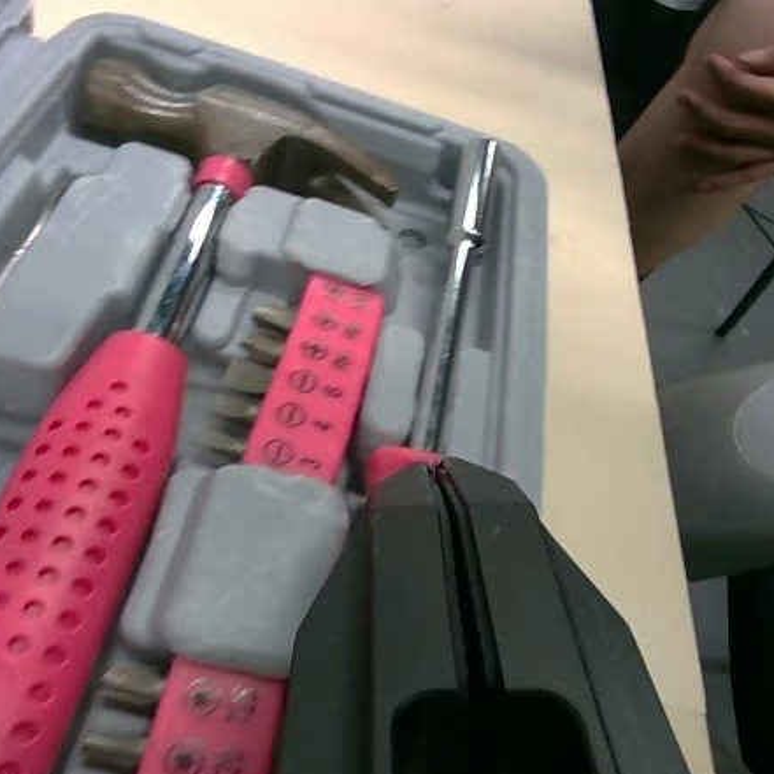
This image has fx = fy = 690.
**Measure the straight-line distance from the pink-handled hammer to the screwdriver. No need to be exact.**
~4 inches

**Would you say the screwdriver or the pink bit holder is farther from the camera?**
the screwdriver

